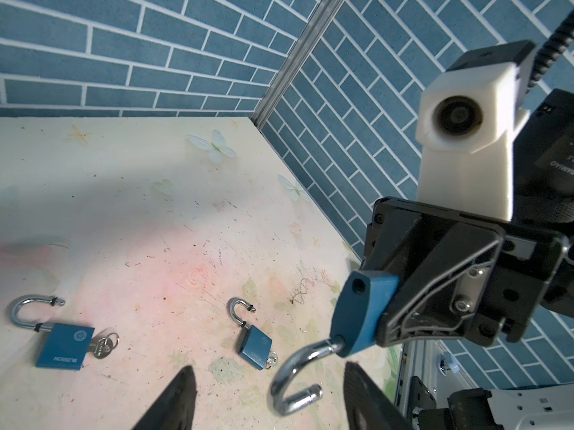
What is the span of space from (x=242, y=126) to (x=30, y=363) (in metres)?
0.61

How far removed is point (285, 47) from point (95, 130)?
0.48 metres

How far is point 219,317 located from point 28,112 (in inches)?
15.10

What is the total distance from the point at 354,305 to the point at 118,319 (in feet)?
0.93

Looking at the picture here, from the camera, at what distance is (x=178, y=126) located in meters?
0.51

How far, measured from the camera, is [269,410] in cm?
30.6

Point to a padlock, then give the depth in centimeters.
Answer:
(362, 312), 9.7 centimeters

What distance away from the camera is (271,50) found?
2.000 ft

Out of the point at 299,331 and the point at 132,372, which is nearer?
the point at 132,372

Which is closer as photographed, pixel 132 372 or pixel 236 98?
pixel 132 372

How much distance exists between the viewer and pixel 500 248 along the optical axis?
13.0 centimetres

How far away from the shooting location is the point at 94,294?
25.6 centimetres

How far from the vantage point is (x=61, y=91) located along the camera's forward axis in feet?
1.10

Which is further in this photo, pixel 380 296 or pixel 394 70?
pixel 394 70

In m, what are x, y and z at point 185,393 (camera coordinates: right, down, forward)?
(-0.033, 0.054, 0.072)

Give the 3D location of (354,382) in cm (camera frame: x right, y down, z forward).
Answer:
(2.2, 5.3, 7.9)

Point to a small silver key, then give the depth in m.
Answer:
(102,344), 0.230 m

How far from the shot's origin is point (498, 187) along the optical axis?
121mm

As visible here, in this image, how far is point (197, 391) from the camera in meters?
0.27
